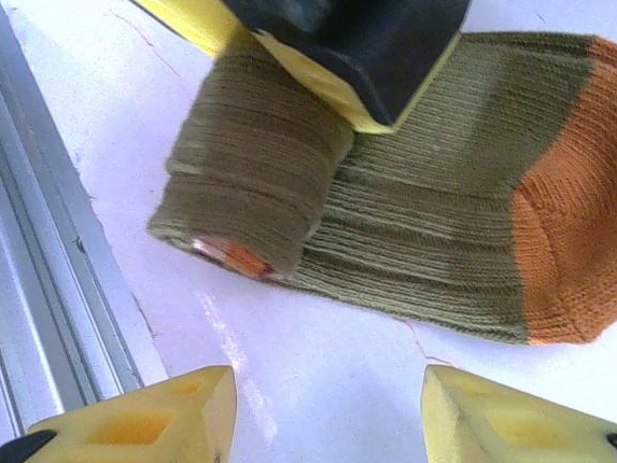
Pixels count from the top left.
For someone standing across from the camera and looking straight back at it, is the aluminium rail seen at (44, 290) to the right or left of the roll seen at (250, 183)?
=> Right.
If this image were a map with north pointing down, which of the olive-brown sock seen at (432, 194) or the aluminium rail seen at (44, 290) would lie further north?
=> The aluminium rail.
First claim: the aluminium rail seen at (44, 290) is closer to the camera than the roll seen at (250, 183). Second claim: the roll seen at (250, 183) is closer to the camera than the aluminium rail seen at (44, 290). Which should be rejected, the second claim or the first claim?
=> The first claim.
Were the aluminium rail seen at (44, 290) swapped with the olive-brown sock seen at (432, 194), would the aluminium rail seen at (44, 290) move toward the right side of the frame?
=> Yes.
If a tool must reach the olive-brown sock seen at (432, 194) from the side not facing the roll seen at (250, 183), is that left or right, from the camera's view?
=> Right.
